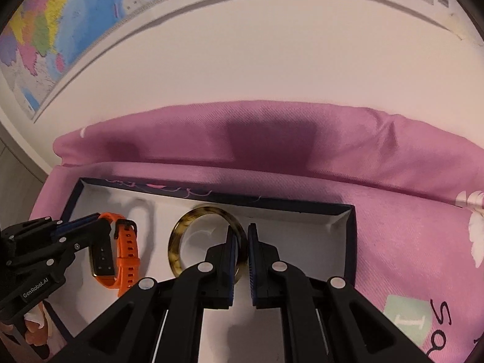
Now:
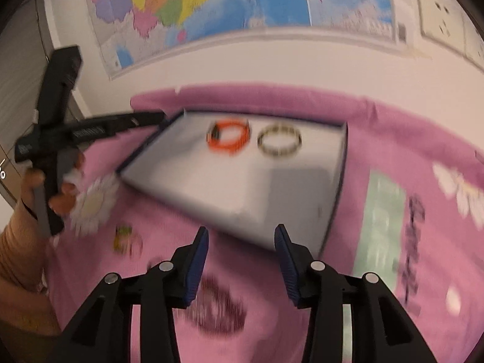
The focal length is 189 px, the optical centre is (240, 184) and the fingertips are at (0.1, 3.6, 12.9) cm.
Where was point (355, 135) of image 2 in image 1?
[363, 207]
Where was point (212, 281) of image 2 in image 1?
out of view
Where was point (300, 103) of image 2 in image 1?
[244, 134]
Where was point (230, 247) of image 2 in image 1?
out of view
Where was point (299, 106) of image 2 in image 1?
[245, 142]
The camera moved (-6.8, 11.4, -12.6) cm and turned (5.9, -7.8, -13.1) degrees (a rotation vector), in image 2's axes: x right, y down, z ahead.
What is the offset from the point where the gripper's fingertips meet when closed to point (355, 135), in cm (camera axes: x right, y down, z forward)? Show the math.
Match in image 1: (363, 207)
Lens distortion: too large to triangulate
Estimated depth ≈ 22.4 cm
Right of the camera ≈ 16.3 cm
Down from the camera ≈ -6.9 cm
From the fingertips = (right, down, depth) − fingertips = (16.3, -6.9, 22.4) − (0.1, 3.6, 12.9) = (16.2, -10.5, 9.5) cm
Would closing now pinch that exact spot? no
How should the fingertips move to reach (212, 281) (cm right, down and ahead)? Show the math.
Match in image 1: out of view, so can't triangulate
Estimated depth ≈ 15.1 cm
Right of the camera ≈ -2.5 cm
Down from the camera ≈ 8.6 cm
From the fingertips = (right, down, depth) − fingertips = (-2.5, 8.6, 15.1) − (0.1, 3.6, 12.9) = (-2.6, 5.0, 2.2) cm
Would closing now pinch that exact spot? no
